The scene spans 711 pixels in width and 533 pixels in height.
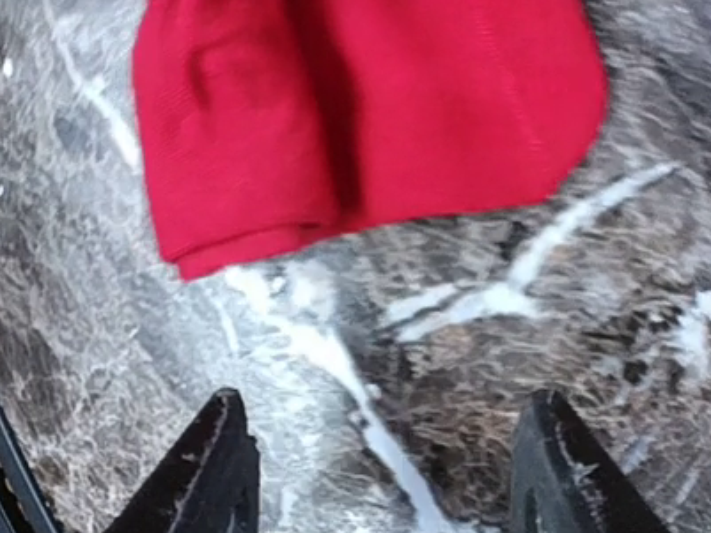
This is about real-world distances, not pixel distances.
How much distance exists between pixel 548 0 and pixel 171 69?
7.7 centimetres

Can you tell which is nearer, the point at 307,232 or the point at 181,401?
the point at 307,232

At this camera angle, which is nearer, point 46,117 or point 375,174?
point 375,174

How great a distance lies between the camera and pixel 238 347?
0.14 meters

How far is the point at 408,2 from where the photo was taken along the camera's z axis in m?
0.12

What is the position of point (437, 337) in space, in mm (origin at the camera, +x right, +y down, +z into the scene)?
(17, 15, 128)

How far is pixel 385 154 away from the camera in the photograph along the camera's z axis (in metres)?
0.12

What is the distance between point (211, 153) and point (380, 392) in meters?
0.06

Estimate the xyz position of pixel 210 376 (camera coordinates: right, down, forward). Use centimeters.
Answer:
(-3.4, 2.6, 13.7)

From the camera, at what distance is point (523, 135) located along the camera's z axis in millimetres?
118

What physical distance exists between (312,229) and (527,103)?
0.166ft

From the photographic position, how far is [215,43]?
99 millimetres

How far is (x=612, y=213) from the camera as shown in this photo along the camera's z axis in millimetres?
120

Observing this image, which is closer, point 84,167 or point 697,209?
point 697,209

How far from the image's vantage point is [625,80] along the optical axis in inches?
4.63

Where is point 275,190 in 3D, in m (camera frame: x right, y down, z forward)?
(-0.014, -0.013, 0.105)

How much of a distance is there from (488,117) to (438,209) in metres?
0.02

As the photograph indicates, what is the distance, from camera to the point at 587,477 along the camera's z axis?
2.28 inches

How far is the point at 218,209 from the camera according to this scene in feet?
0.35

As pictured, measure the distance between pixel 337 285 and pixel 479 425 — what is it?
0.142ft

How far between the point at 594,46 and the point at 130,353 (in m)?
0.13
